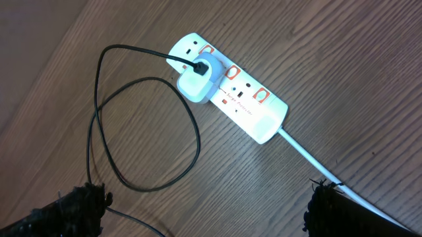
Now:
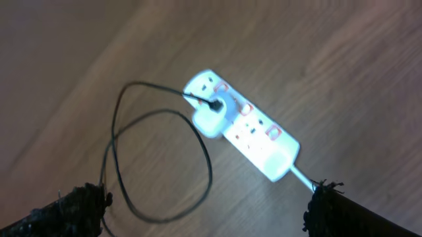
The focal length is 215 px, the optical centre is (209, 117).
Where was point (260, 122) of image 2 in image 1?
[248, 85]
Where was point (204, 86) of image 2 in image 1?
[189, 50]
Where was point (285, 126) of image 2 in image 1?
[272, 88]
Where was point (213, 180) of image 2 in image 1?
[202, 147]
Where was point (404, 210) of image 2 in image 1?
[386, 165]
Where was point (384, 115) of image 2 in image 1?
[373, 73]
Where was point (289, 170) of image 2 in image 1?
[277, 132]
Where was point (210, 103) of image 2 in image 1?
[194, 65]
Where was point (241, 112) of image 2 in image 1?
[227, 75]
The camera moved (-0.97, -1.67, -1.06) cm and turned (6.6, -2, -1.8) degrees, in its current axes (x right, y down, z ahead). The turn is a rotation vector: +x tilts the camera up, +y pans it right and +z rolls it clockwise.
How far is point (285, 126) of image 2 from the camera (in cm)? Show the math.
Match in image 1: (272, 88)
Lens distortion: small
Corrected for the turn = (272, 88) rotated by (-6.6, 2, 1.8) degrees = (280, 115)
Shift in y = 115 − 126 = -11 px
Pixels from centre = 115 − 117 = -2 px
Depth = (focal length × move down − pixels from centre × move ahead) ÷ shift = (215 × (-1.67) − (-2) × (-1.06)) ÷ (-11) = (-359.05 − 2.12) ÷ (-11) = -361.17 ÷ (-11) = 32.8 cm
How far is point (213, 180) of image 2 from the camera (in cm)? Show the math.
Match in image 1: (202, 147)
Lens distortion: small
Corrected for the turn = (202, 147) rotated by (-6.6, 2, 1.8) degrees = (208, 173)
Shift in y = 173 − 180 = -7 px, too small to triangulate
Depth by eye ≈ 35.0 cm
